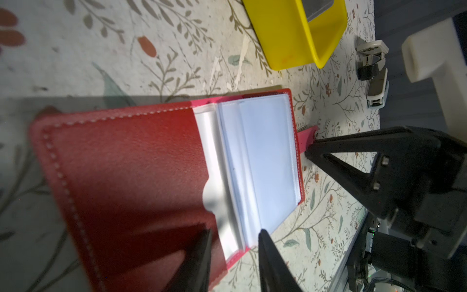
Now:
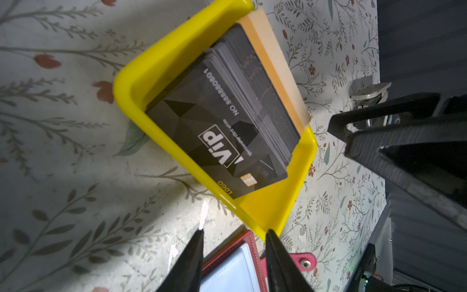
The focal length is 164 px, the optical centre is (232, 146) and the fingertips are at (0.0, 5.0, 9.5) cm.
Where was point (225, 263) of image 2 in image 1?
[265, 97]
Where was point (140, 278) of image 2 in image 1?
[185, 66]
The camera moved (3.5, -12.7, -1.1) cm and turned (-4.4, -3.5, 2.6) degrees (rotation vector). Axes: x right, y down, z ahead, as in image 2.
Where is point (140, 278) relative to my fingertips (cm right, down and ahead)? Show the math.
In image 1: (185, 66)
Lens distortion: small
Corrected for the turn = (185, 66) rotated by (4.4, 3.5, -2.6) degrees = (190, 53)
Disparity in y = 53 - 278 = -225 px
Pixels from centre = 53 - 146 = -93 px
Depth = (focal length * move down - pixels from centre * move ahead) / disparity = (164 * (-12.7) - (-93) * (-1.1)) / (-225) = (-2082.8 - 102.3) / (-225) = -2185.1 / (-225) = 9.7 cm
Right of the camera ~ -5.5 cm
Down from the camera ~ 7.4 cm
From the fingertips = (right, down, depth) - fingertips = (-5.5, 7.4, 9.7) - (0.0, 5.0, 9.5) = (-5.5, 2.4, 0.2) cm
Between the fingers? no
